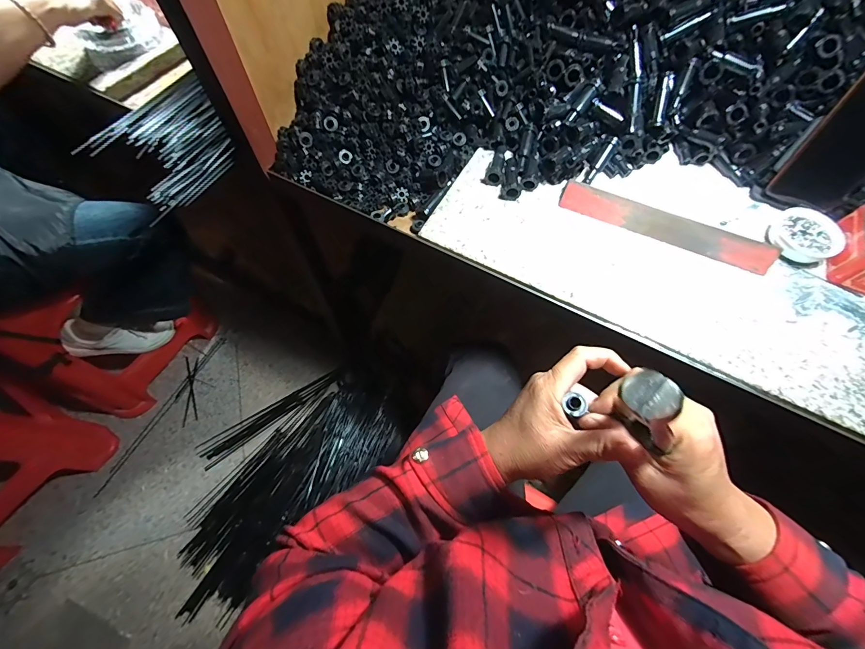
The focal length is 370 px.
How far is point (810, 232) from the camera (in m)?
0.441
